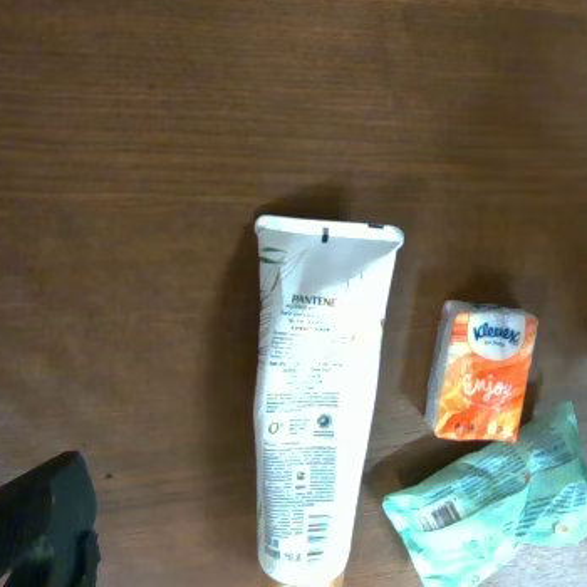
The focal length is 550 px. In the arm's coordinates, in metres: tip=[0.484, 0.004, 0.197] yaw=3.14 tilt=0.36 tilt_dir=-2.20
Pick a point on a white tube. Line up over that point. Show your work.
White tube: pixel (324, 259)
Where the gripper would land: (283, 297)
Offset right in the image ≈ 0.021 m
Offset up in the image ≈ 0.018 m
Image right, in the arm's axes = (cos(yaw), sin(yaw)) = (cos(3.14), sin(3.14)) = (-1.000, 0.002)
Image up, in the arm's axes = (-sin(yaw), cos(yaw)) = (-0.002, -1.000)
Move = offset right × image right + offset up × image up = 0.021 × (-1.000, 0.002) + 0.018 × (-0.002, -1.000) = (-0.021, -0.018) m
Goal = tip + move = (0.484, 0.004) + (-0.021, -0.018) = (0.463, -0.014) m
Length of the move = √((-0.021)² + (-0.018)²) = 0.028 m
Already lined up (within 0.02 m)? 0.028 ≥ 0.02, so no
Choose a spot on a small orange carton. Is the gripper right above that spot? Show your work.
Small orange carton: pixel (485, 346)
Where the gripper would land: (283, 297)
Offset right in the image ≈ 0.109 m
Offset up in the image ≈ -0.031 m
Image right, in the arm's axes = (cos(yaw), sin(yaw)) = (cos(3.14), sin(3.14)) = (-1.000, 0.002)
Image up, in the arm's axes = (-sin(yaw), cos(yaw)) = (-0.002, -1.000)
Move = offset right × image right + offset up × image up = 0.109 × (-1.000, 0.002) + (-0.031) × (-0.002, -1.000) = (-0.109, 0.031) m
Goal = tip + move = (0.484, 0.004) + (-0.109, 0.031) = (0.375, 0.035) m
Length of the move = √((-0.109)² + 0.031²) = 0.113 m
Lined up (within 0.02 m)? 0.113 ≥ 0.02, so no
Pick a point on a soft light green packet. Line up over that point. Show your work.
Soft light green packet: pixel (510, 497)
Where the gripper would land: (283, 297)
Offset right in the image ≈ 0.127 m
Offset up in the image ≈ -0.121 m
Image right, in the arm's axes = (cos(yaw), sin(yaw)) = (cos(3.14), sin(3.14)) = (-1.000, 0.002)
Image up, in the arm's axes = (-sin(yaw), cos(yaw)) = (-0.002, -1.000)
Move = offset right × image right + offset up × image up = 0.127 × (-1.000, 0.002) + (-0.121) × (-0.002, -1.000) = (-0.127, 0.121) m
Goal = tip + move = (0.484, 0.004) + (-0.127, 0.121) = (0.357, 0.125) m
Length of the move = √((-0.127)² + 0.121²) = 0.175 m
Already lined up (within 0.02 m)? 0.175 ≥ 0.02, so no
